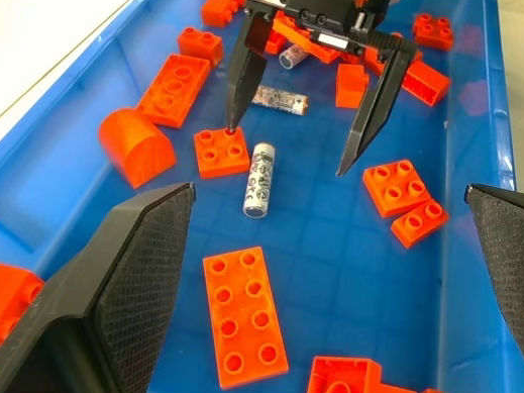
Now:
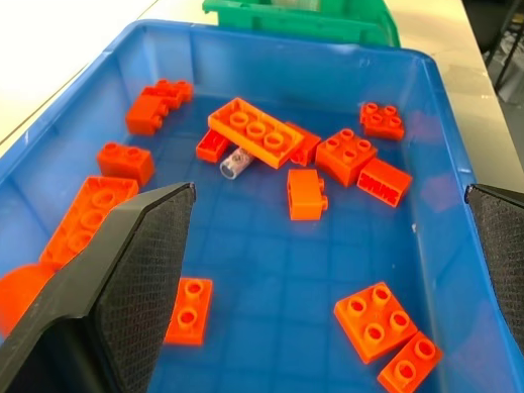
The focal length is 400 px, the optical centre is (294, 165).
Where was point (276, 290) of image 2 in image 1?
[316, 157]
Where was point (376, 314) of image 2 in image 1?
[397, 181]
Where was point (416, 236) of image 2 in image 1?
[446, 131]
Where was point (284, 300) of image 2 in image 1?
[322, 165]
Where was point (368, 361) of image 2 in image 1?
[384, 215]
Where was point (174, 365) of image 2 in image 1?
[231, 197]
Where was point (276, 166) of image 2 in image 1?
[327, 61]
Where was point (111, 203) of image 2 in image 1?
[188, 75]
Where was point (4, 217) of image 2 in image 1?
[111, 70]
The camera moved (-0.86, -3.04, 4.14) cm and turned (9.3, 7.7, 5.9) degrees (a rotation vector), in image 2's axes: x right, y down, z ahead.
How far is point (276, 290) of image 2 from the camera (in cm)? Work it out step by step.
Match in image 1: (316, 157)
Lens distortion: small
Corrected for the turn = (316, 157) rotated by (-9.3, -7.7, -5.9) degrees = (265, 223)
Shift in y = 223 − 290 = -67 px
Pixels from centre = 223 − 165 = 58 px
Depth = (focal length × move down − pixels from centre × move ahead) / shift = (400 × (-3.04) − 58 × 4.14) / (-67) = (-1216 − 240.12) / (-67) = -1456.12 / (-67) = 21.7 cm
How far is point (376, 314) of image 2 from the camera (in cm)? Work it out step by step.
Match in image 1: (397, 181)
Lens distortion: small
Corrected for the turn = (397, 181) rotated by (-9.3, -7.7, -5.9) degrees = (347, 238)
Shift in y = 238 − 314 = -76 px
Pixels from centre = 238 − 165 = 73 px
Depth = (focal length × move down − pixels from centre × move ahead) / shift = (400 × (-3.04) − 73 × 4.14) / (-76) = (-1216 − 302.22) / (-76) = -1518.22 / (-76) = 20.0 cm
